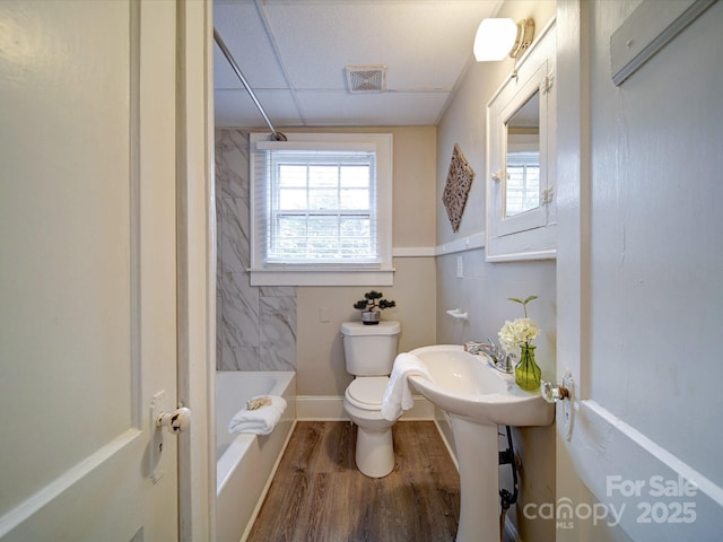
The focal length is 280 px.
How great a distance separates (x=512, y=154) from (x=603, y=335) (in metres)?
0.87

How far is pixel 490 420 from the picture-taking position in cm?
92

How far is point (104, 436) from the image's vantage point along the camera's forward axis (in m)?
0.45

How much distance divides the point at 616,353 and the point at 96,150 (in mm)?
968

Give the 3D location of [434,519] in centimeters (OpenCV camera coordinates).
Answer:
(36, 121, 134)

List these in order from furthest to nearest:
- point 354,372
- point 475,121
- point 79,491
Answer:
point 354,372, point 475,121, point 79,491

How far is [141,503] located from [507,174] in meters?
1.49

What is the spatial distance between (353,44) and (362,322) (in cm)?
175

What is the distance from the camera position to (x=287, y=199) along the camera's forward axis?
222 centimetres

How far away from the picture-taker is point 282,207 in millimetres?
2221

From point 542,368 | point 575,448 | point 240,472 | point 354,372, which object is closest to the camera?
point 575,448

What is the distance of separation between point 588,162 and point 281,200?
6.60 feet

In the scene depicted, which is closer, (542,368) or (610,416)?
(610,416)

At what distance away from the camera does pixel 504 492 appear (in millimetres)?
1098

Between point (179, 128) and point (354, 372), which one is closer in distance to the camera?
point (179, 128)

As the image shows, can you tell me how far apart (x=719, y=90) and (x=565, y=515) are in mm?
873

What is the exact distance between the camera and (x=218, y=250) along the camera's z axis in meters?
2.18

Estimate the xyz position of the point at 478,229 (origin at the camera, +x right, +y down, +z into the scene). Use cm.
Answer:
(62, -22, 145)

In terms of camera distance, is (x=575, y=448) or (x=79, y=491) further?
(x=575, y=448)

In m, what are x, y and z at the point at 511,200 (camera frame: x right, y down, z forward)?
(0.62, -0.29, 1.15)

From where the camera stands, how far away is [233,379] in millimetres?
2180

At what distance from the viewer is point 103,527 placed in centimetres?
43

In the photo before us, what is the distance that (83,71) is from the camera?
1.34 feet
